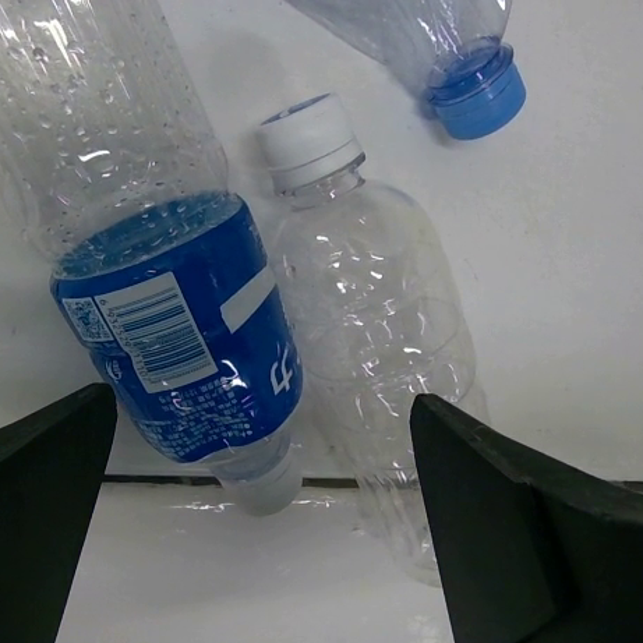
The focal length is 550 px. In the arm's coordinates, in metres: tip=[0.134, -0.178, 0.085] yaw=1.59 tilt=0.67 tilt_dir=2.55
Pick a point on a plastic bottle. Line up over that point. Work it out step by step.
Plastic bottle: pixel (444, 48)
Where the gripper would land: (240, 379)
Gap right in the image ~ 0.092 m
Gap up in the image ~ 0.098 m
Image right, in the arm's axes = (cos(yaw), sin(yaw)) = (cos(1.59), sin(1.59)) = (-0.019, 1.000)
Image up, in the arm's axes = (-sin(yaw), cos(yaw)) = (-1.000, -0.019)
Move = gap right * image right + gap up * image up = 0.092 * (-0.019, 1.000) + 0.098 * (-1.000, -0.019) = (-0.100, 0.090) m
New position = tip + move = (0.134, -0.178) + (-0.100, 0.090) = (0.034, -0.088) m
Length of the move = sqrt((-0.100)**2 + 0.090**2) = 0.135 m
Lined up already (within 0.02 m)? 0.135 >= 0.02, so no
